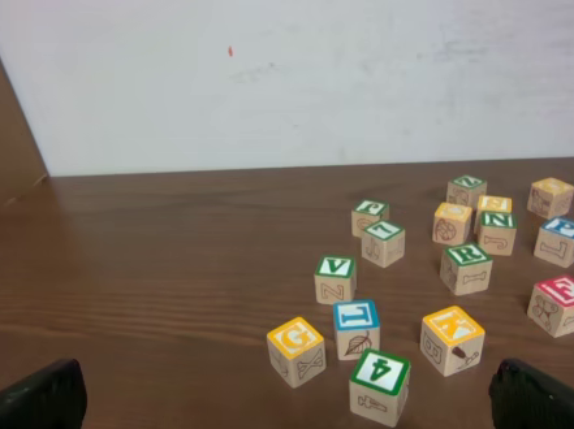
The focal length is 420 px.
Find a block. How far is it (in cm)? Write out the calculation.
Pixel: (380, 375)
Opposite edges: (368, 418), (390, 354)
Size in the image = sqrt((390 - 368)^2 + (418 - 354)^2) = 68 px
True size ≈ 4.1 cm
Depth = focal length * true size / size in the image = 420 * 4.1 / 68 = 25.3 cm
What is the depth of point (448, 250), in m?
0.36
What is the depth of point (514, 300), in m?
0.34
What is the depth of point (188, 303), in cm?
38.1
